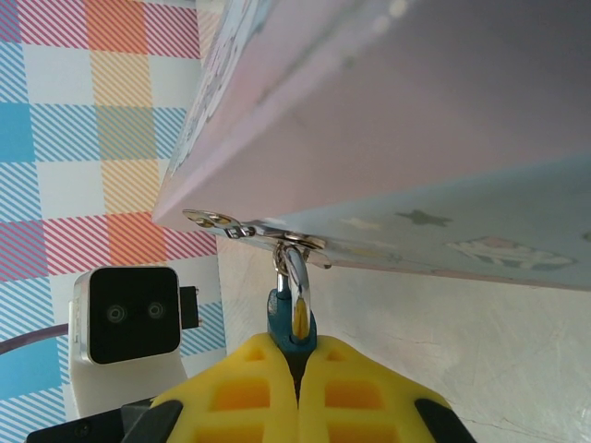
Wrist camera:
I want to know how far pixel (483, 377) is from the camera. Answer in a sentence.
I'd estimate 14.8 cm.
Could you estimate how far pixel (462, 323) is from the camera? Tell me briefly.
Close to 15.6 cm.
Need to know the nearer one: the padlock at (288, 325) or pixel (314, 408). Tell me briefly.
Looks like pixel (314, 408).
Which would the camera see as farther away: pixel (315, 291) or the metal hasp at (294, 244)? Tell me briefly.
Farther: pixel (315, 291)
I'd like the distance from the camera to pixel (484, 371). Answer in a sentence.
That's 14.8 cm.
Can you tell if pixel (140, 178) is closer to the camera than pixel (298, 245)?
Nope
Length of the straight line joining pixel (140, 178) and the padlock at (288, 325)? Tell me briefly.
Close to 58.4 cm.
